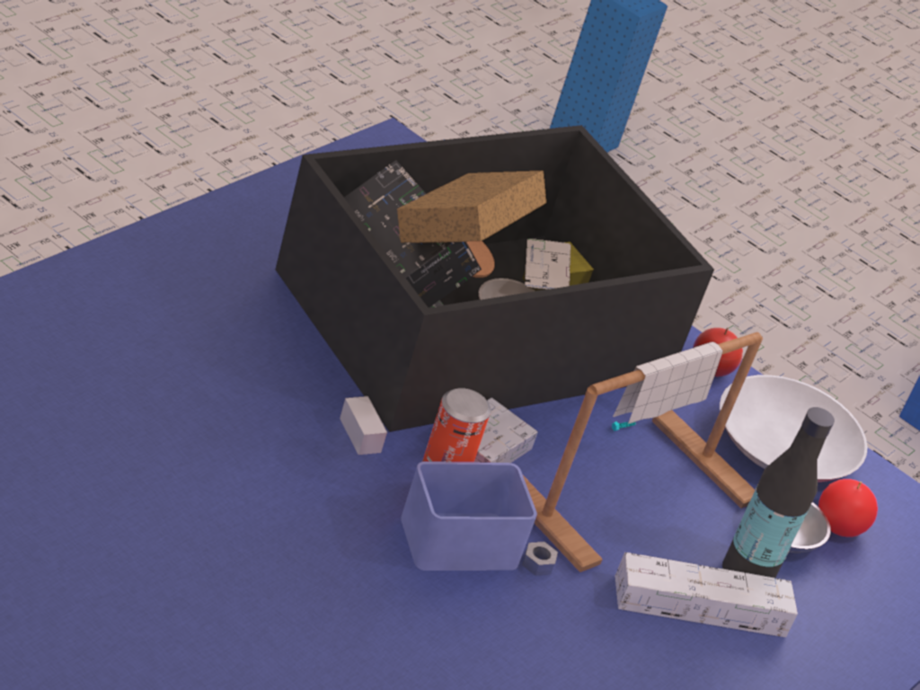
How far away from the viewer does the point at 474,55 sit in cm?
423.5

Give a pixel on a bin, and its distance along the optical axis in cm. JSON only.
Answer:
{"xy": [467, 499], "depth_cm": 217.7}

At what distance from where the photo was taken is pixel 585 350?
2.35 m

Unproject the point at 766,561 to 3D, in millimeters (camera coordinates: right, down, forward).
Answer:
(331, 234, 2184)

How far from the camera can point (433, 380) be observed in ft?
7.38

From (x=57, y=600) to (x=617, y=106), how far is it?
2.25 m

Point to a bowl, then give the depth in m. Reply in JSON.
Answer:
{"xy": [781, 417], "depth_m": 2.462}

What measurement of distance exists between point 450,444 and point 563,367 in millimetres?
269

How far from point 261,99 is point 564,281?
5.103 ft

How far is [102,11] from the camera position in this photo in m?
4.01

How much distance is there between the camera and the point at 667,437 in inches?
93.93

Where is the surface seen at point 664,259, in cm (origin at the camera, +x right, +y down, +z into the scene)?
(24.6, -10.3, 243.7)

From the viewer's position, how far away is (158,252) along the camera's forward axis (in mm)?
2421

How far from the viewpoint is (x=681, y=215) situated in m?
3.95

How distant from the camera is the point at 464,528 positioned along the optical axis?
2084 mm

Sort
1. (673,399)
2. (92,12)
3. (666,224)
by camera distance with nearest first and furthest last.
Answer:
(673,399), (666,224), (92,12)

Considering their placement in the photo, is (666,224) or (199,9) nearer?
(666,224)

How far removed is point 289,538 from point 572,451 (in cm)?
31.2

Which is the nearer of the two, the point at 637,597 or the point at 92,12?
the point at 637,597
